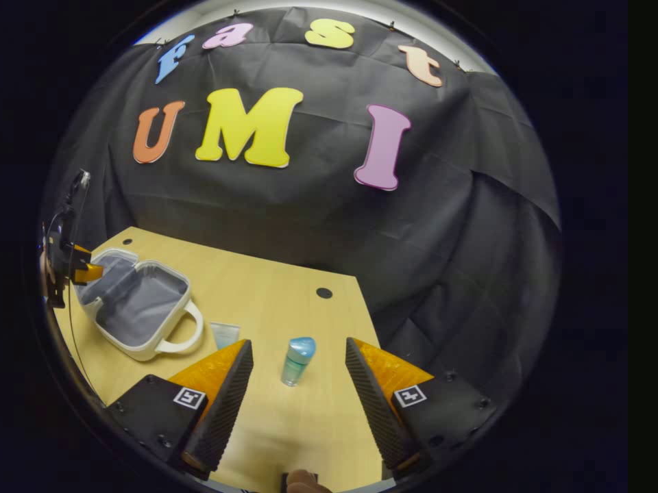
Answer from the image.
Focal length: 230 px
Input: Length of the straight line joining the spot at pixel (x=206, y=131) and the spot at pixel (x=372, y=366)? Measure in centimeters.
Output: I get 87.3 centimeters.
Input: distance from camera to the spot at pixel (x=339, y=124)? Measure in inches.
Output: Looks like 25.6 inches.
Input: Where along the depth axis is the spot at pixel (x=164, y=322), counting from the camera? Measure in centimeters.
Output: The camera is 32.5 centimeters from the spot at pixel (x=164, y=322).
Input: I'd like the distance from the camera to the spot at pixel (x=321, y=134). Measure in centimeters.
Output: Looks like 66.0 centimeters.
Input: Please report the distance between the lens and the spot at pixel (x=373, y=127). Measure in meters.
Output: 0.658 meters from the camera.
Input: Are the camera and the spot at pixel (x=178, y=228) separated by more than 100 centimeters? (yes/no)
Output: No
